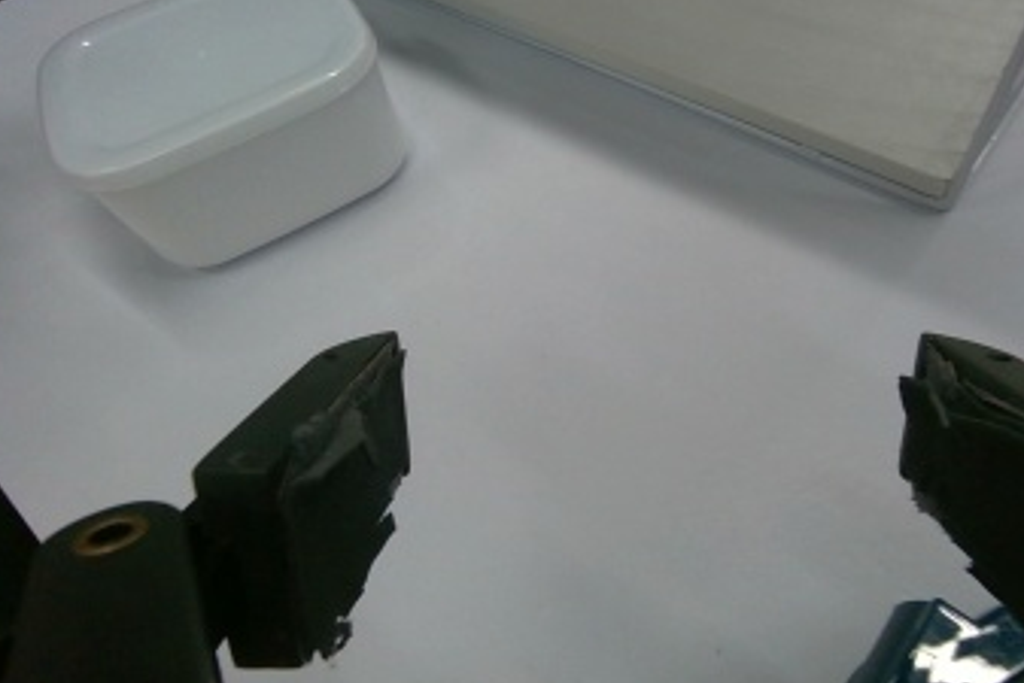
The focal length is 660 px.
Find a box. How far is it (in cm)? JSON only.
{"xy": [217, 107], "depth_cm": 24.1}
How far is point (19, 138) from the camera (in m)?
0.349
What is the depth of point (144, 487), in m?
0.231
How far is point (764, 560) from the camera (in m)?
0.197
